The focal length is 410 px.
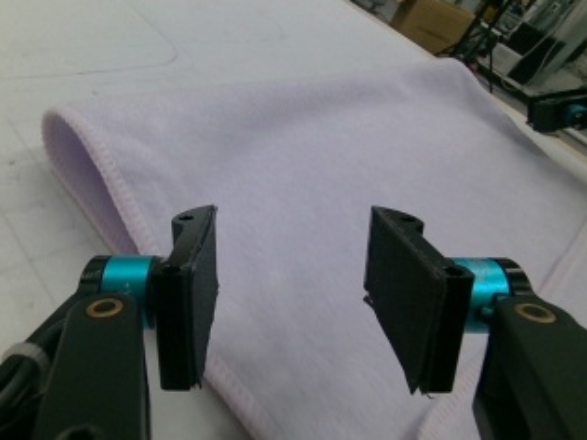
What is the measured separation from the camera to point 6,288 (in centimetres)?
11.4

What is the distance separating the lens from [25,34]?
20.6cm

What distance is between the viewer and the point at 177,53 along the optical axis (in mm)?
258

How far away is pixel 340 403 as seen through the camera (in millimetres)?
135

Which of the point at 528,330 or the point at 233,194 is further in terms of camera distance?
the point at 233,194

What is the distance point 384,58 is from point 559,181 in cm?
19.4

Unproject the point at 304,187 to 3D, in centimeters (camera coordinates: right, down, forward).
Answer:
(0.5, -1.6, 20.5)

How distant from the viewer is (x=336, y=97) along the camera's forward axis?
0.880 ft

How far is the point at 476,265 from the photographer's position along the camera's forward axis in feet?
0.28

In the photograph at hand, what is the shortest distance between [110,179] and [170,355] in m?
0.07

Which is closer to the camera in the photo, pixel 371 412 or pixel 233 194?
pixel 371 412

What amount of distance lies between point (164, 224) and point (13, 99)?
0.340 ft

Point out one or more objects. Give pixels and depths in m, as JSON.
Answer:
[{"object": "towel", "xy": [306, 137], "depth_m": 0.234}]

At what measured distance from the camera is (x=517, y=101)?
2.95 m

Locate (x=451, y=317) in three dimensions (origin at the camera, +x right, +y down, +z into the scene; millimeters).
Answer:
(27, 17, 74)

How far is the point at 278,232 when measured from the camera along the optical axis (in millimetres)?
177

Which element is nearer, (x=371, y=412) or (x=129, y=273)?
(x=129, y=273)

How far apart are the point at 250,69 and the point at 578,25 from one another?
3600 mm
